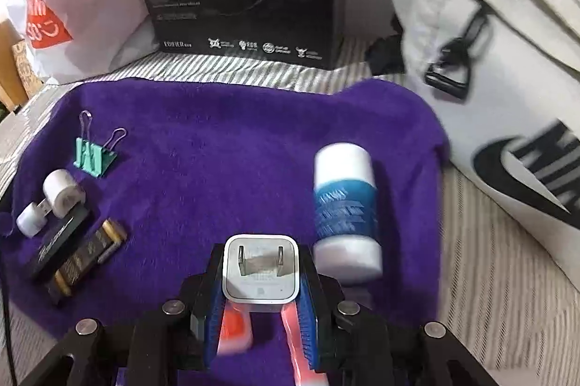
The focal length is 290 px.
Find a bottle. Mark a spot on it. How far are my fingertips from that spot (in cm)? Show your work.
Where the fingertips would meet: at (263, 259), depth ≈ 12.9 cm
Bottle: at (344, 210), depth ≈ 14.3 cm
Ahead = object depth − fingertip depth = 14.3 − 12.9 = 1.4 cm
Right of the fingertips ≈ 4.2 cm
Down from the fingertips ≈ -2.1 cm
Total distance = √(ahead² + right² + down²) = √(1.4² + 4.2² + (-2.1)²) = 4.9 cm
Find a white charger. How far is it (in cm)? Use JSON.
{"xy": [260, 267], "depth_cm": 10.0}
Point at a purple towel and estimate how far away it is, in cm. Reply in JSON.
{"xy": [218, 161], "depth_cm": 21.4}
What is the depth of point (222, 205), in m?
0.192
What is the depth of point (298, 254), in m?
0.102
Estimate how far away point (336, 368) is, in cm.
6.7
